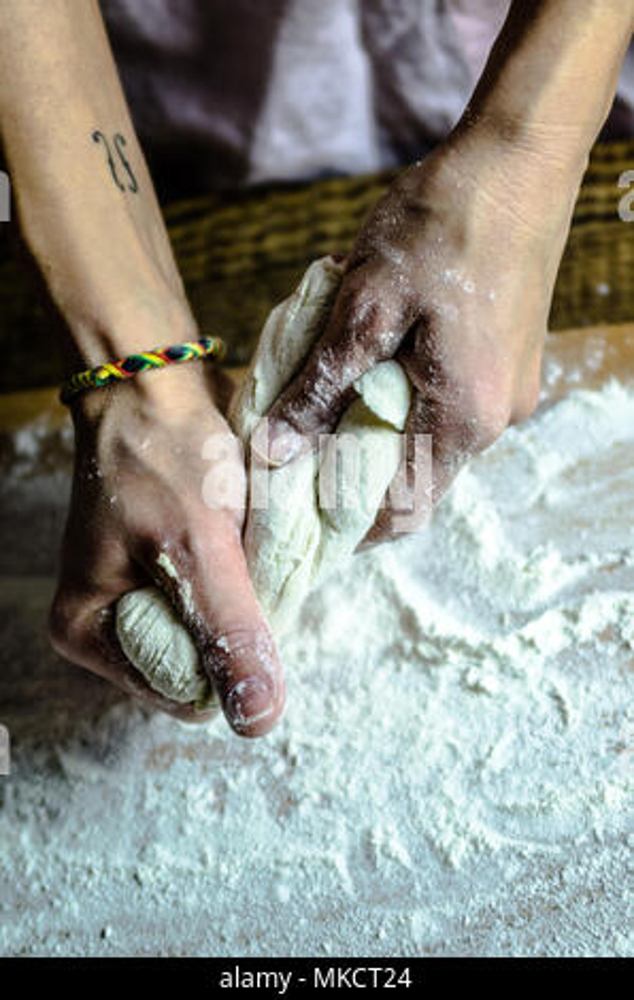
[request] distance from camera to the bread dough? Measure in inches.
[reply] 24.4 inches
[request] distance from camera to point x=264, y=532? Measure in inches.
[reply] 24.5 inches
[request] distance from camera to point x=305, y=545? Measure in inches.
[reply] 24.5 inches
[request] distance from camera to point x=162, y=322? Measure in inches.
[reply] 25.7 inches
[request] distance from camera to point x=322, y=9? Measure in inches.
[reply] 30.7 inches
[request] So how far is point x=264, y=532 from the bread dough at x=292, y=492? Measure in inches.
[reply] 0.8 inches
